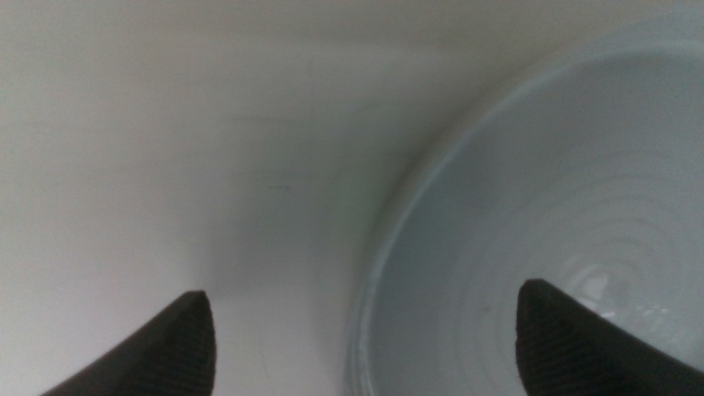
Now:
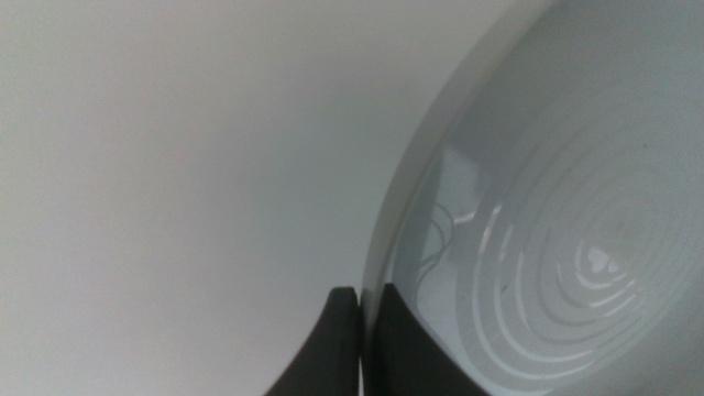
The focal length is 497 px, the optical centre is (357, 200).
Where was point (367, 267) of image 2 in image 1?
moved
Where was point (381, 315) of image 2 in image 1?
on the gripper
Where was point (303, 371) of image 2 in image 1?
on the gripper
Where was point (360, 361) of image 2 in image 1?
on the gripper
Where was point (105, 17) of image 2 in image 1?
out of view
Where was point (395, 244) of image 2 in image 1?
moved
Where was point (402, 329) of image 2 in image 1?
on the gripper
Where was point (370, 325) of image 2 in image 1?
on the gripper
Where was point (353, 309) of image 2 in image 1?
on the gripper
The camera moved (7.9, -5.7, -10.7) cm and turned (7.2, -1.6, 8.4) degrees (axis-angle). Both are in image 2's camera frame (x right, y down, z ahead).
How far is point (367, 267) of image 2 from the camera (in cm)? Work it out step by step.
Match in image 1: it moved, so can't triangulate
Depth by eye ≈ 14.1 cm
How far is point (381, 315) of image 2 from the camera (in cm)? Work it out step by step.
Match in image 1: it moves with the camera, so can't triangulate
Depth by eye ≈ 9.9 cm
